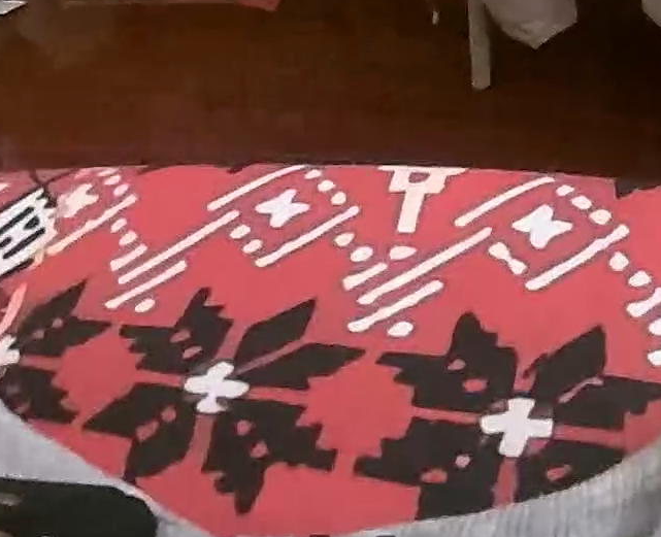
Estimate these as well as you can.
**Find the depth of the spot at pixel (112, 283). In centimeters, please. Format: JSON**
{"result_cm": 24.2}

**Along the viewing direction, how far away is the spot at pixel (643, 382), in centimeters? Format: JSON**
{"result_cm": 17.9}

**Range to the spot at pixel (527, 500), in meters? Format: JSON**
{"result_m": 0.168}

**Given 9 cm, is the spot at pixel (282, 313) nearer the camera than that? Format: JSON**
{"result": false}

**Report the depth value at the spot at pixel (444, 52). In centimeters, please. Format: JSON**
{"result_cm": 107.5}

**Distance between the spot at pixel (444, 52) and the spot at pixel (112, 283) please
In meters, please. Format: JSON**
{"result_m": 0.922}

